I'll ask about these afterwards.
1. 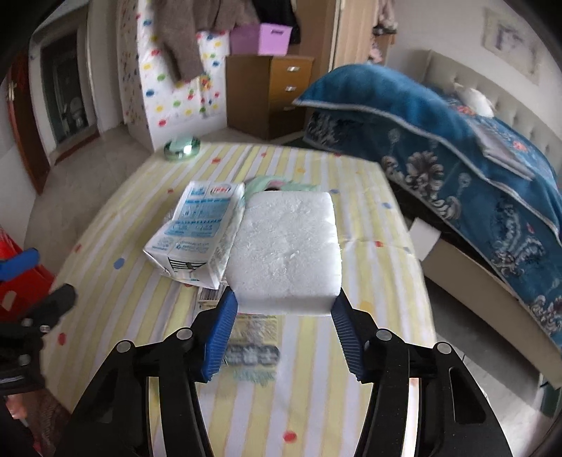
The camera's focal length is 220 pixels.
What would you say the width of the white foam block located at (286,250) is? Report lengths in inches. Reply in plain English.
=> Close to 2.5 inches.
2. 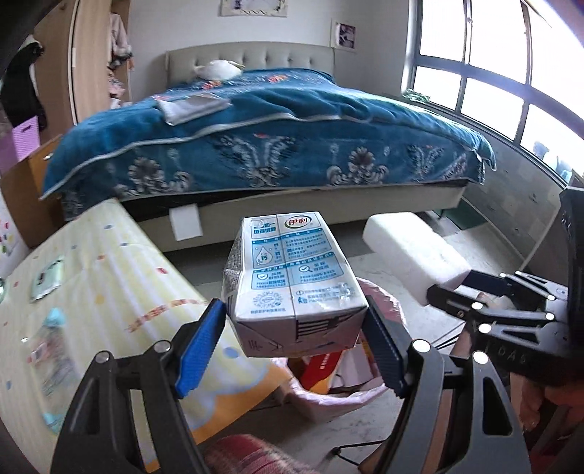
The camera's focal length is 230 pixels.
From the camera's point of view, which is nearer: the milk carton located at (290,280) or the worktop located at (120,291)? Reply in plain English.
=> Closer: the milk carton
